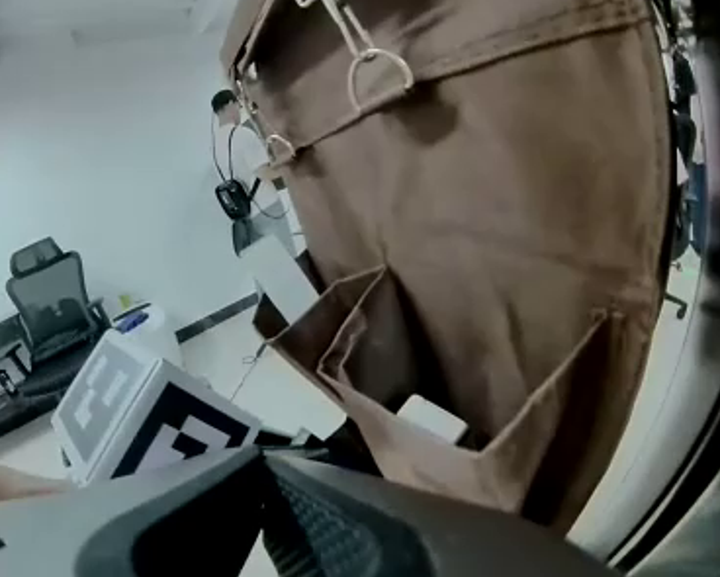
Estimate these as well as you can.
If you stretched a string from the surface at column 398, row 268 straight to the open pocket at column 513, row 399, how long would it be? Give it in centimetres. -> 9 centimetres.
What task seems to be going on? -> The gripper seems to be putting a white item into, or taking it out of, a pocket on a brown fabric organizer.
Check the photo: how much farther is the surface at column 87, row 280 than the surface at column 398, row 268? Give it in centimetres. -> 128 centimetres.
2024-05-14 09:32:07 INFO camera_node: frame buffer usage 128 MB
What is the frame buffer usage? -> The frame buffer usage is 128 MB.
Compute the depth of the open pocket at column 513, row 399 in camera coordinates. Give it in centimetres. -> 14 centimetres.
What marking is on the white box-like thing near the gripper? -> It has a blocky black-and-white square marker pattern.
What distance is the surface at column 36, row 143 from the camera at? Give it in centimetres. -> 111 centimetres.
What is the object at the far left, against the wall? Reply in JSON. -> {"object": "office chair"}
